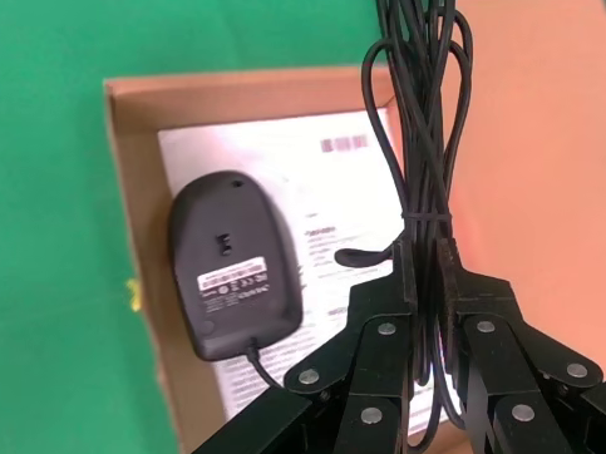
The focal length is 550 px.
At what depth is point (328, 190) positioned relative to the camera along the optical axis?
1.116ft

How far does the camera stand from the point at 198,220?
0.292 m

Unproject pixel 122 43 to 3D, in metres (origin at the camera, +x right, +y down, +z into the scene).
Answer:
(-0.100, -0.104, 0.334)

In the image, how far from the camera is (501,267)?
12.08 inches

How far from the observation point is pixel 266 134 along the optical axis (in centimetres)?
34.1

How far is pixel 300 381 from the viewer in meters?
0.101

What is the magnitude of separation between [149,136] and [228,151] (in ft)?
0.139

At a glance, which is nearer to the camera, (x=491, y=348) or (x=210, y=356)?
(x=491, y=348)

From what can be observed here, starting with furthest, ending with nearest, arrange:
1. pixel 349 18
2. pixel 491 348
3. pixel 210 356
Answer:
pixel 349 18 > pixel 210 356 > pixel 491 348

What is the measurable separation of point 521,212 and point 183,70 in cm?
21.9

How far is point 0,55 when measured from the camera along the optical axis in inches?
12.21

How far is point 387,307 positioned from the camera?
0.122m

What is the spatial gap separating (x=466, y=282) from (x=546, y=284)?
0.706ft

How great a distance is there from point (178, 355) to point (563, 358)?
0.748ft

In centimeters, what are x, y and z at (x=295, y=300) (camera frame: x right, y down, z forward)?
(-0.3, 4.0, 29.8)

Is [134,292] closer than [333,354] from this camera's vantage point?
No

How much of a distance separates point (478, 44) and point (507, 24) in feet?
0.108

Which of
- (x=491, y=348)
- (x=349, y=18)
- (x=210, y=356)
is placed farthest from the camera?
(x=349, y=18)

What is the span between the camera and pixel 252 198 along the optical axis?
0.988 ft

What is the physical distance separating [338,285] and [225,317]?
74 mm

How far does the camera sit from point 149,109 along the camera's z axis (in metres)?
0.302

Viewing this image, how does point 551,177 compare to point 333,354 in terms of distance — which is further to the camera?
point 551,177

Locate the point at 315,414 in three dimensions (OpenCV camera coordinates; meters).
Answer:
(0.002, 0.033, 0.096)
